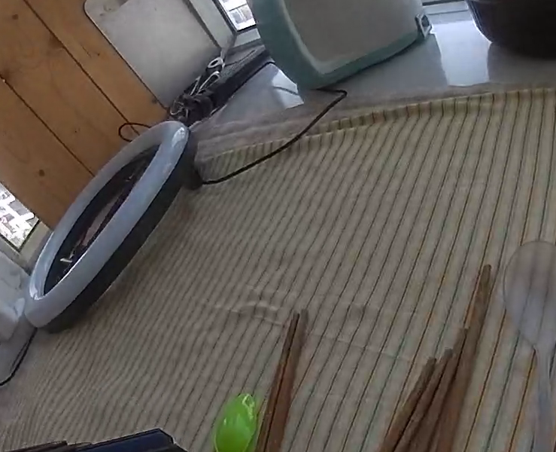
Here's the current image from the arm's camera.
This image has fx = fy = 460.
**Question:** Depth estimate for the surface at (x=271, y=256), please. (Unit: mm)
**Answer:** roughly 311 millimetres

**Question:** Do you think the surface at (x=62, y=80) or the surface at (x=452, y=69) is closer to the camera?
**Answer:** the surface at (x=452, y=69)

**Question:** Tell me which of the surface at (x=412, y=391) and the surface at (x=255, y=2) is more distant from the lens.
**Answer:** the surface at (x=255, y=2)

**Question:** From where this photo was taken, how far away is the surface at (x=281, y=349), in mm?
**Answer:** roughly 251 millimetres

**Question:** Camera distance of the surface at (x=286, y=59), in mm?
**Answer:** roughly 419 millimetres

